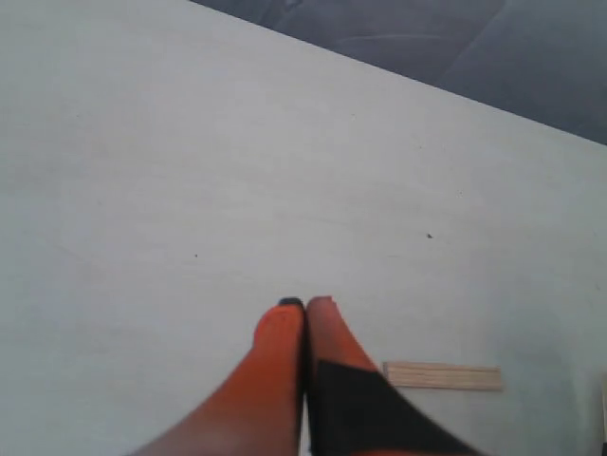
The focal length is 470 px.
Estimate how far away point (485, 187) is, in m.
0.512
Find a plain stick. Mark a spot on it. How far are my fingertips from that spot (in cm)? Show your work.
Where the fingertips would meet: pixel (308, 331), depth ~ 12.0 cm
Plain stick: pixel (443, 377), depth ~ 39.3 cm
Ahead = object depth - fingertip depth = 39.3 - 12.0 = 27.3 cm
Right of the fingertips ~ 11.6 cm
Down from the fingertips ~ 11.0 cm
Distance = sqrt(ahead**2 + right**2 + down**2) = sqrt(27.3**2 + 11.6**2 + 11.0**2) = 31.6 cm
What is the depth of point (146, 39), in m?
0.430
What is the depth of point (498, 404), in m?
0.401
